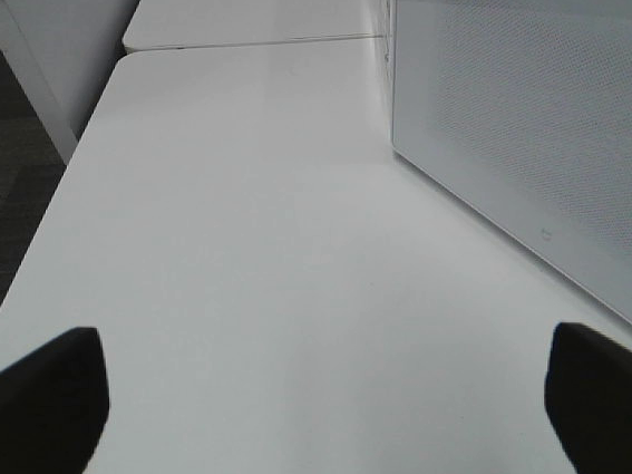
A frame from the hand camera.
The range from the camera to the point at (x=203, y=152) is 22.1 inches.
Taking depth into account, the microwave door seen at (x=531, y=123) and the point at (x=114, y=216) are 14.5 inches apart.
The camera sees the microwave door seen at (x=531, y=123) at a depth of 14.3 inches.
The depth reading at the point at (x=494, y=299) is 16.3 inches.
